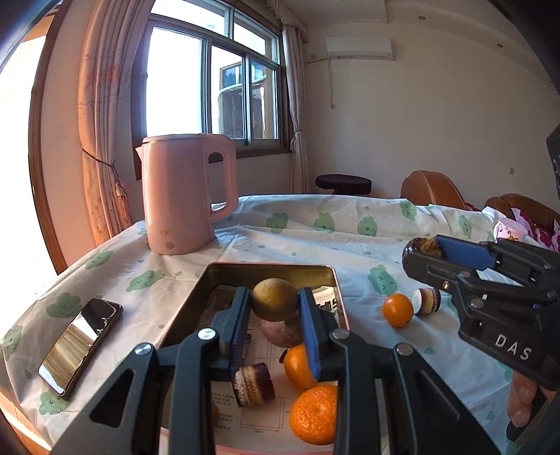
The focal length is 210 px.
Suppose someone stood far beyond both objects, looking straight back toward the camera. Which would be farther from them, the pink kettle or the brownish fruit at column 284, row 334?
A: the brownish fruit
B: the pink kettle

A: the brownish fruit

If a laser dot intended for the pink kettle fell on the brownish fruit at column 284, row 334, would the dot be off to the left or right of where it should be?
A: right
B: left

A: right

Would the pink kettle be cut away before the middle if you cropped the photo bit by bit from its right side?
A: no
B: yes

A: no

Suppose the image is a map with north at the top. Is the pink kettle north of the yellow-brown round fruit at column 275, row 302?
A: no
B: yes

B: yes

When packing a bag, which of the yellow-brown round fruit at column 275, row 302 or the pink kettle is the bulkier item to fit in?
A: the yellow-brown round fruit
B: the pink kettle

B: the pink kettle

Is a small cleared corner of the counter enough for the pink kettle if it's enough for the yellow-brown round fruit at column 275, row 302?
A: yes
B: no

B: no

